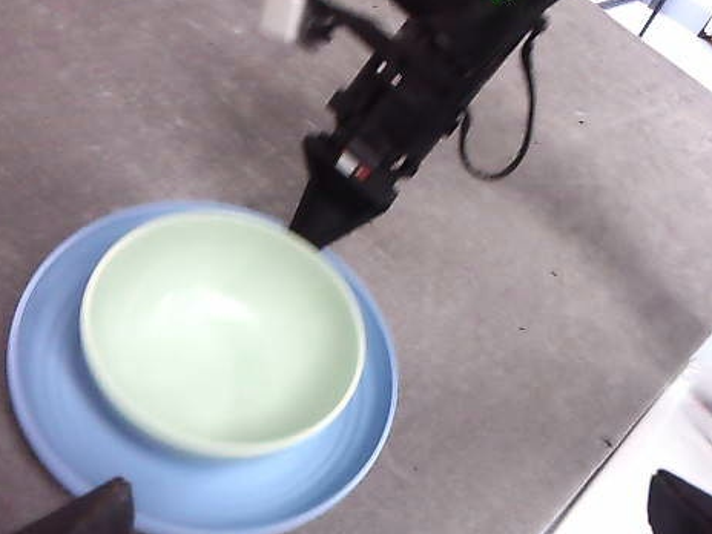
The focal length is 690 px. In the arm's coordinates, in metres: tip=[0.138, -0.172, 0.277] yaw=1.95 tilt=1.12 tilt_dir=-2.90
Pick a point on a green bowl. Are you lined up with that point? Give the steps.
Green bowl: pixel (223, 332)
Spot straight below the gripper: below the image
Offset right in the image ≈ -0.043 m
Offset up in the image ≈ 0.216 m
Image right, in the arm's axes = (cos(yaw), sin(yaw)) = (cos(1.95), sin(1.95)) = (-0.370, 0.929)
Image up, in the arm's axes = (-sin(yaw), cos(yaw)) = (-0.929, -0.370)
Move = offset right · image right + offset up · image up = -0.043 · (-0.370, 0.929) + 0.216 · (-0.929, -0.370) = (-0.185, -0.120) m
Goal = tip + move = (0.138, -0.172) + (-0.185, -0.120) = (-0.047, -0.292) m
Length of the move = √((-0.185)² + (-0.120)²) = 0.221 m
Lined up (within 0.02 m)? 0.221 ≥ 0.02, so no
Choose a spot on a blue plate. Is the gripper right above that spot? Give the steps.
Blue plate: pixel (192, 501)
Spot straight below the gripper: below the image
Offset right in the image ≈ -0.041 m
Offset up in the image ≈ 0.116 m
Image right, in the arm's axes = (cos(yaw), sin(yaw)) = (cos(1.95), sin(1.95)) = (-0.370, 0.929)
Image up, in the arm's axes = (-sin(yaw), cos(yaw)) = (-0.929, -0.370)
Move = offset right · image right + offset up · image up = -0.041 · (-0.370, 0.929) + 0.116 · (-0.929, -0.370) = (-0.093, -0.081) m
Goal = tip + move = (0.138, -0.172) + (-0.093, -0.081) = (0.045, -0.253) m
Length of the move = √((-0.093)² + (-0.081)²) = 0.123 m
Lined up (within 0.02 m)? 0.123 ≥ 0.02, so no
